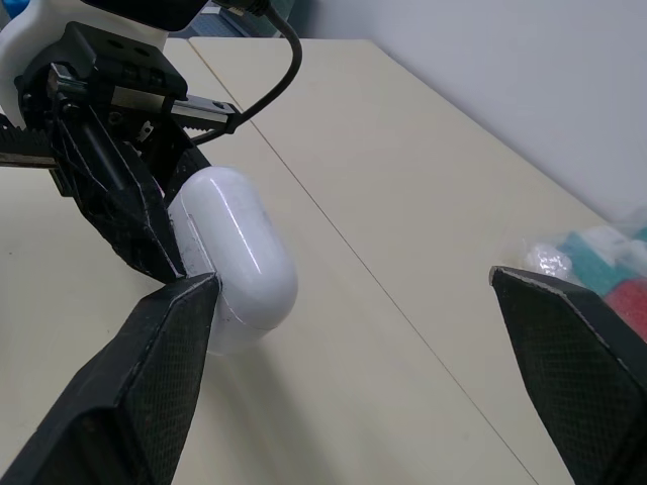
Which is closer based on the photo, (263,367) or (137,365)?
(137,365)

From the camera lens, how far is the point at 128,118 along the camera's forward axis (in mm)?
140

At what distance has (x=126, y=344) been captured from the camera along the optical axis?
0.211 feet

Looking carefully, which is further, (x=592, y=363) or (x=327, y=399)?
(x=327, y=399)

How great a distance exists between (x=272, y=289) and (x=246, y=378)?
201 millimetres

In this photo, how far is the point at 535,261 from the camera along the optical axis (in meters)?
0.426

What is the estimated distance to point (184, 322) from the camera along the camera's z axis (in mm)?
77

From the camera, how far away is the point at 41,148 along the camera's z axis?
0.423 ft

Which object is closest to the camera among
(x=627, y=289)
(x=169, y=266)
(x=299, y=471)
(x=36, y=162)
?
(x=169, y=266)

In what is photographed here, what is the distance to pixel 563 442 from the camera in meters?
0.073

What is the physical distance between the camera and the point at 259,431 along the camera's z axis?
9.99 inches

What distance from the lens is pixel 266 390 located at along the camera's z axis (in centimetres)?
27.4

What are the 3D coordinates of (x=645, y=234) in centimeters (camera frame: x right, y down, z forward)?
(39.9, -1.2, 47.9)

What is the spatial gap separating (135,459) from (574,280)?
463mm

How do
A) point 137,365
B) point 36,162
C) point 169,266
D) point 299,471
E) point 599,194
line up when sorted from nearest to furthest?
point 137,365 → point 169,266 → point 36,162 → point 299,471 → point 599,194

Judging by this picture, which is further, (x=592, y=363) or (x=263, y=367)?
(x=263, y=367)

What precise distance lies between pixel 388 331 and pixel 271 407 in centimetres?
11.9

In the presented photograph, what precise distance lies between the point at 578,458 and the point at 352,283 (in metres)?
0.296

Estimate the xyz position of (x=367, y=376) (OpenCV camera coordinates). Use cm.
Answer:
(3.2, 10.1, 30.0)

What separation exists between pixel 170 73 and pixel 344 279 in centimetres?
25.3

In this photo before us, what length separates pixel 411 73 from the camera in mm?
774

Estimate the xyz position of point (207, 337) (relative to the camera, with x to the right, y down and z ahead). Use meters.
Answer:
(-0.028, 0.022, 0.091)

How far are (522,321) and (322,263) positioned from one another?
290mm
